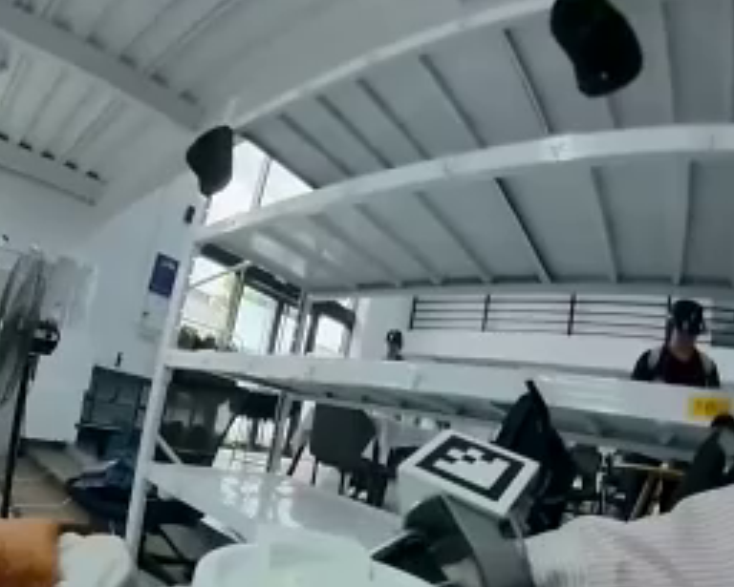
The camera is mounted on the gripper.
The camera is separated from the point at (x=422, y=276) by 4.6 ft.
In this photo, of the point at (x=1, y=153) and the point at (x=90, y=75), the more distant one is the point at (x=1, y=153).
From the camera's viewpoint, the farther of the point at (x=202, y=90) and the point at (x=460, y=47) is the point at (x=202, y=90).
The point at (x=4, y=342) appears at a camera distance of 4.8 ft.
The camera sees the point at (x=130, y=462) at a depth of 4.9 ft.
